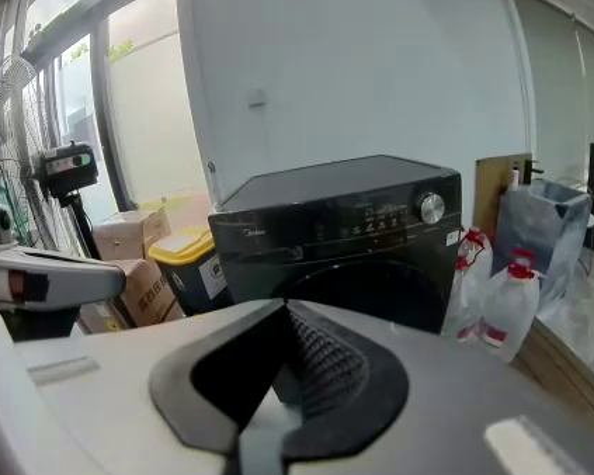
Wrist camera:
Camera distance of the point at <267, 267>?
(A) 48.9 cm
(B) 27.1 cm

A

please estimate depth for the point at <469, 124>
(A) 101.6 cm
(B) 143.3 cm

A

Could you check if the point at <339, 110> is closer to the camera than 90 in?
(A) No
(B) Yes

B

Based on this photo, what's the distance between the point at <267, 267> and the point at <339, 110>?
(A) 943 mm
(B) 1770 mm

A

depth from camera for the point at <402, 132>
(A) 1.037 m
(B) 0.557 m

A

